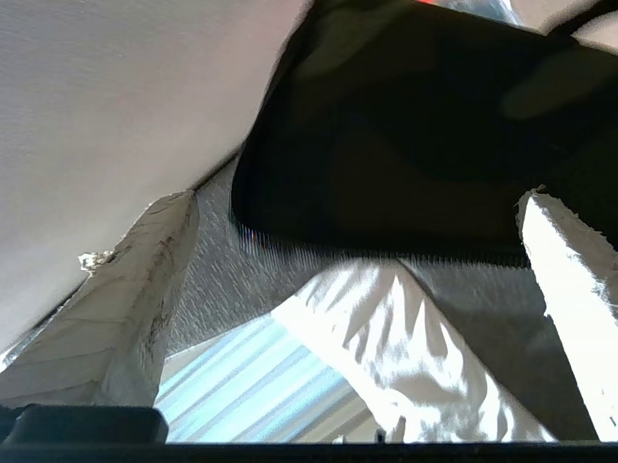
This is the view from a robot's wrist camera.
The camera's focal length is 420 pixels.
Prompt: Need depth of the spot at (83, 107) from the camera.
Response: About 27.4 centimeters.

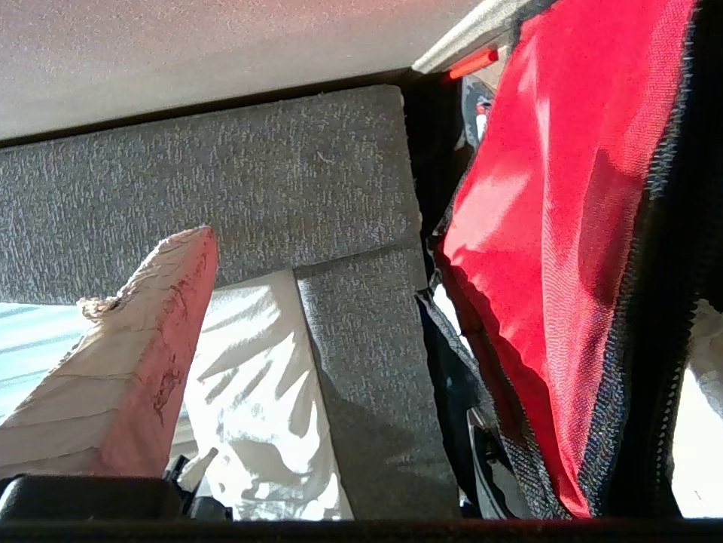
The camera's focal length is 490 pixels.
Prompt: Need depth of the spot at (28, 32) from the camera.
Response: About 29.4 centimeters.

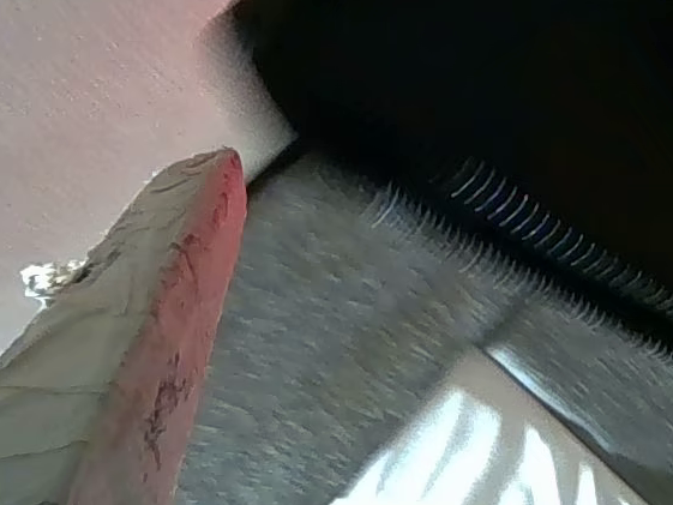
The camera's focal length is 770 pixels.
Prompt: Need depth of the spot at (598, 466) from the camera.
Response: About 79.2 centimeters.

